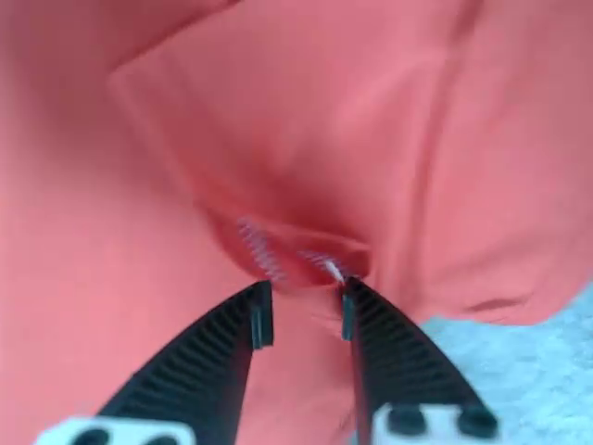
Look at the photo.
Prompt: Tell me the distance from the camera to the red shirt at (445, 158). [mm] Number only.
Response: 128

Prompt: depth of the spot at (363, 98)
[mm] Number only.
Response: 119

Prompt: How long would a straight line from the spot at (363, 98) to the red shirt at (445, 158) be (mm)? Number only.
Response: 32

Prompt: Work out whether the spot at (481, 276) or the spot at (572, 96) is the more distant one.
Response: spot at (481, 276)

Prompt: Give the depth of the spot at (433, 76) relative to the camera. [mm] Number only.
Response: 117

